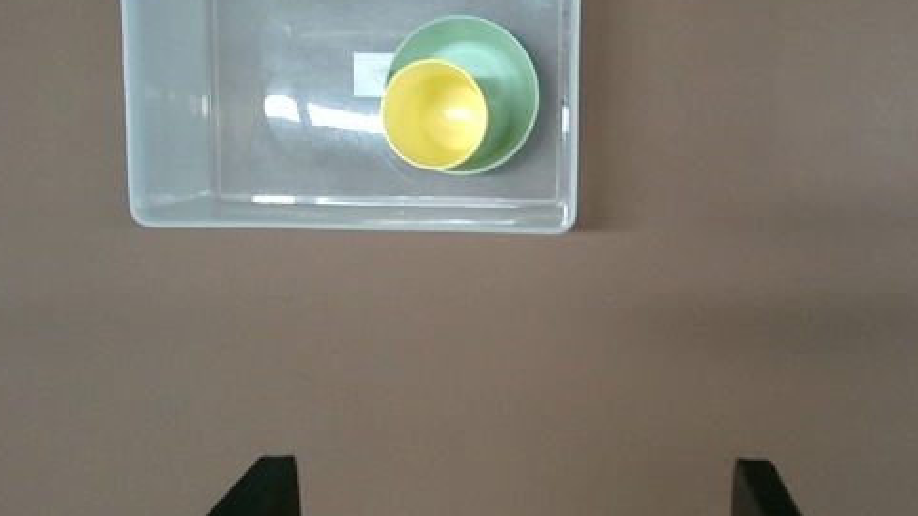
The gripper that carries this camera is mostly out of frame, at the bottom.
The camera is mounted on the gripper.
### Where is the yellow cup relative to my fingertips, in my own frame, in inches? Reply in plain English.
For the jaws to reach the yellow cup, they need to travel 3.3 inches to the left, 4.4 inches up and 15.4 inches forward.

